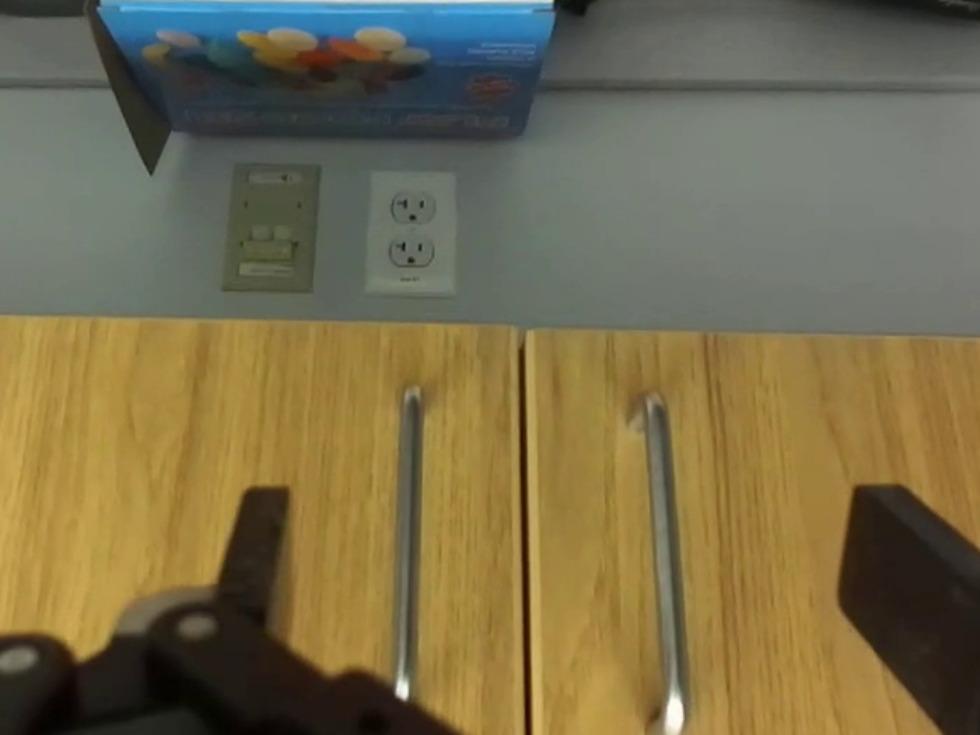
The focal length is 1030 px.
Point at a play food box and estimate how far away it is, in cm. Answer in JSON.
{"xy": [311, 10], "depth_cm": 63.7}
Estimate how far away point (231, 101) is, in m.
0.775
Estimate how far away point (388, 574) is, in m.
0.338
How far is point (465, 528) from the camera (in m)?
0.343
